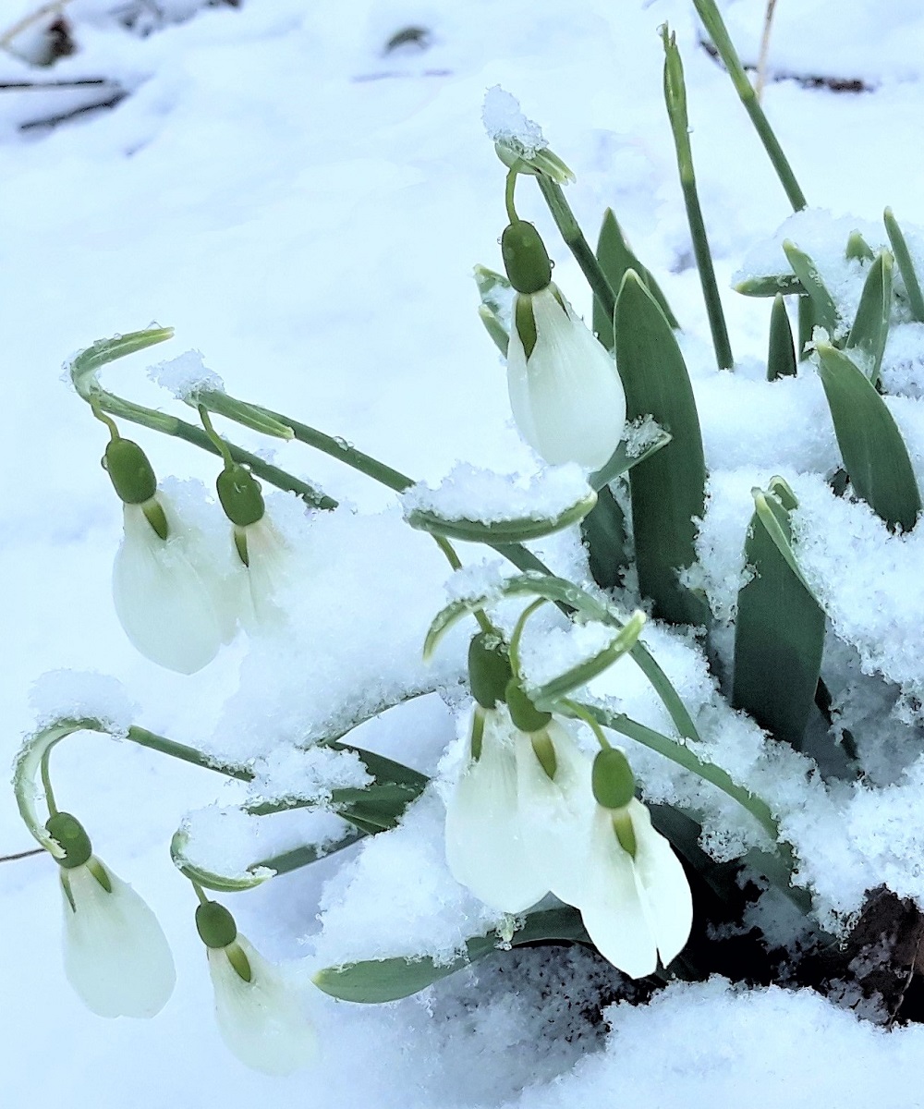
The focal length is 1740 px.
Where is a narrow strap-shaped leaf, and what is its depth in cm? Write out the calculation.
Location: (671, 466)
Edges: (631, 270), (678, 622)
Span in the image = sqrt((678 - 631)^2 + (622 - 270)^2) = 355 px
Physical span: about 4.8 cm
Depth = focal length * physical span / span in the image = 1740 * 4.8 / 355 = 23.5 cm
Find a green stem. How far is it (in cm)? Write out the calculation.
Location: (691, 196)
Edges: (664, 27), (724, 366)
Span in the image = sqrt((724 - 664)^2 + (366 - 27)^2) = 344 px
Physical span: about 4.9 cm
Depth = focal length * physical span / span in the image = 1740 * 4.9 / 344 = 24.8 cm
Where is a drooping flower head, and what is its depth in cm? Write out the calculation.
Location: (557, 364)
Edges: (513, 224), (590, 468)
Span in the image = sqrt((590 - 513)^2 + (468 - 224)^2) = 256 px
Physical span: about 2.8 cm
Depth = focal length * physical span / span in the image = 1740 * 2.8 / 256 = 19.0 cm
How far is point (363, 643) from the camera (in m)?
0.230
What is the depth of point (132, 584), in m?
0.201
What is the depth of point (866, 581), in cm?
22.0
